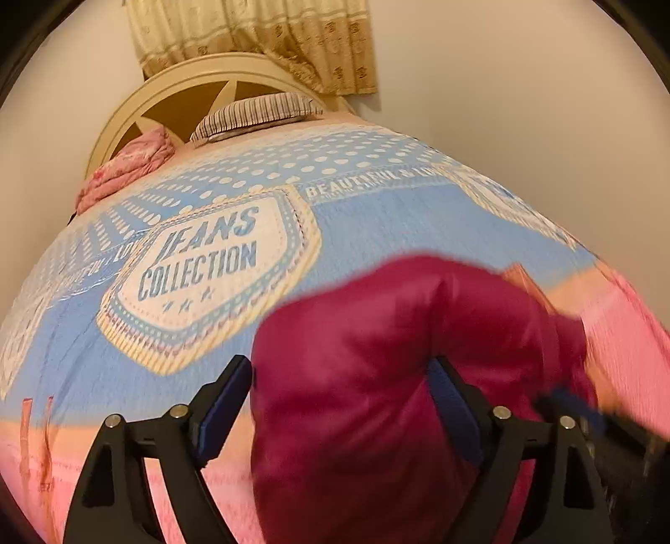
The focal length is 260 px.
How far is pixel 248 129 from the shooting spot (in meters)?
0.94

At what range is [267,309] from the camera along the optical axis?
8.66 inches

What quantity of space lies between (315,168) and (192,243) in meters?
0.28

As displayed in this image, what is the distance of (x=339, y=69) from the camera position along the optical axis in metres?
1.04

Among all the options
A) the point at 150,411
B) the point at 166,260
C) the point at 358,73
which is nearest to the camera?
the point at 150,411

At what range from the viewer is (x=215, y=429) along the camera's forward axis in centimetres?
6.8

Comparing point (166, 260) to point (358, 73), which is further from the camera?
point (358, 73)

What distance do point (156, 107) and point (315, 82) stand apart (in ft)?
3.01

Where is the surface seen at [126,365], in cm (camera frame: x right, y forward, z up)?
(-20.7, 17.9, -7.9)

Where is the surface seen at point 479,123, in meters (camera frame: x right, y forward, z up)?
(0.803, 1.047, 0.908)

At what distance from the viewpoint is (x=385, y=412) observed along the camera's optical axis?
99mm

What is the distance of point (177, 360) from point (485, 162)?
1576 mm

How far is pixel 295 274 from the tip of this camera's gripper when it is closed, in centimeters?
13.4

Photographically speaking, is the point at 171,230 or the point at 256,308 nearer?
the point at 256,308

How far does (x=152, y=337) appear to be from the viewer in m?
0.20

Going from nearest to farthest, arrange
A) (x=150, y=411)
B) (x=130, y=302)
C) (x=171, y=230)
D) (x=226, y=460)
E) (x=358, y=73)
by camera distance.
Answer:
(x=226, y=460), (x=150, y=411), (x=130, y=302), (x=171, y=230), (x=358, y=73)

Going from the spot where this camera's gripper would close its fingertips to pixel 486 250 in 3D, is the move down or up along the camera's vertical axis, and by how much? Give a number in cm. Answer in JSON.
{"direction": "up", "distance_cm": 7.5}

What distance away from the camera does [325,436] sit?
3.66 inches

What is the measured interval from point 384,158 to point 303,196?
232 millimetres

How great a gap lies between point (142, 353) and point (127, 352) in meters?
0.03

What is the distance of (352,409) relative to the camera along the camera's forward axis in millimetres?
98

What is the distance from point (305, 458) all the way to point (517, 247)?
30.9 centimetres

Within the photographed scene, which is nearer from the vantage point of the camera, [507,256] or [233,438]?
[233,438]

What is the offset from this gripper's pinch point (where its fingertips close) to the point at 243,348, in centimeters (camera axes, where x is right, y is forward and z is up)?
(-7.5, 6.3, -1.6)

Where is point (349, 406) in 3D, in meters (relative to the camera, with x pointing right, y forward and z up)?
(0.006, 0.098, -0.051)

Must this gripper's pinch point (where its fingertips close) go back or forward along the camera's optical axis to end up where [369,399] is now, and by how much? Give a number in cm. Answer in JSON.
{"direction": "back", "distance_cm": 3.1}

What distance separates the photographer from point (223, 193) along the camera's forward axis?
42.8cm
